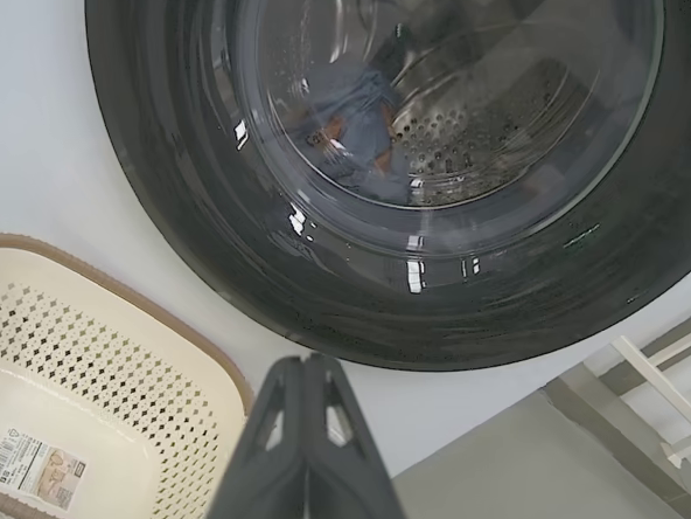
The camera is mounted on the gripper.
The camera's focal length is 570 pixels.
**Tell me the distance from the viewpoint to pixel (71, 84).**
410 mm

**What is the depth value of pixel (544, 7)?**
400 mm

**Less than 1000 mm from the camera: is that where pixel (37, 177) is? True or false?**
true

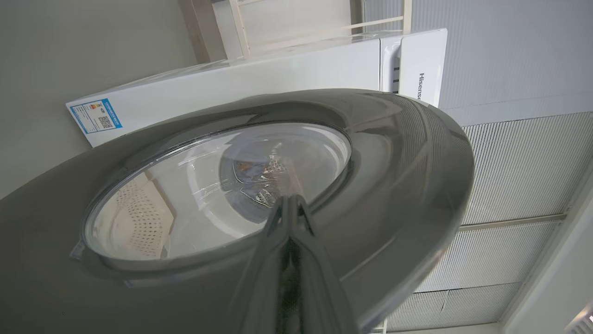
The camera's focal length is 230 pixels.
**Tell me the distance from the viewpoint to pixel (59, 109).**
468 mm

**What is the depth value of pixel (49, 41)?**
451 mm

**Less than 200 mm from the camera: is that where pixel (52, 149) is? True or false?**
false

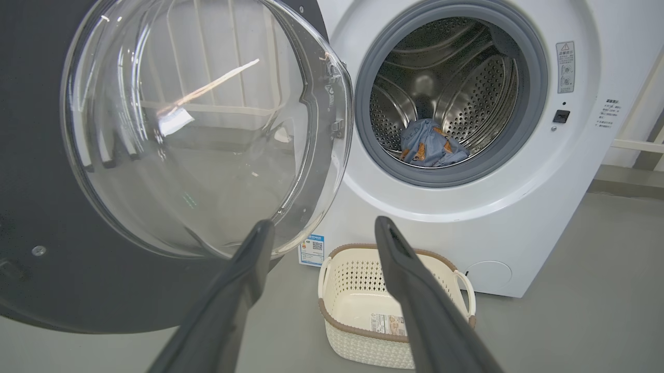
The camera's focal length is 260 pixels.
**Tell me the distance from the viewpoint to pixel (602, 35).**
327 mm

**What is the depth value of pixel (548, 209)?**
462 mm

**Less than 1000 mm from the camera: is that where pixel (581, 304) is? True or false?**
true

